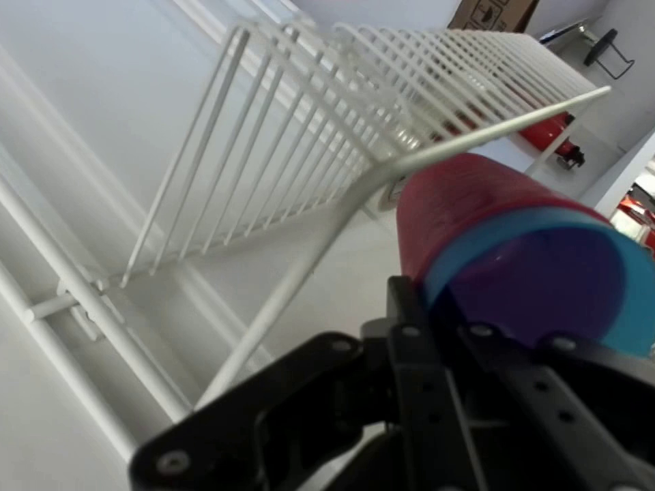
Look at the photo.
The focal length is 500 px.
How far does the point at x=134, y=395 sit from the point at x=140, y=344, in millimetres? I get 24 mm.
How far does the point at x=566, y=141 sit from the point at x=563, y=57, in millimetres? I get 232 mm.
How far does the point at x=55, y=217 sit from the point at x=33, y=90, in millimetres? I get 94 mm.
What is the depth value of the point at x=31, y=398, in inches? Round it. About 7 in from the camera.
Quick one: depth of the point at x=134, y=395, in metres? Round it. Roughly 0.19 m from the viewpoint.
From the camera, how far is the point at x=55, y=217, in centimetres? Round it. 23 cm, roughly.
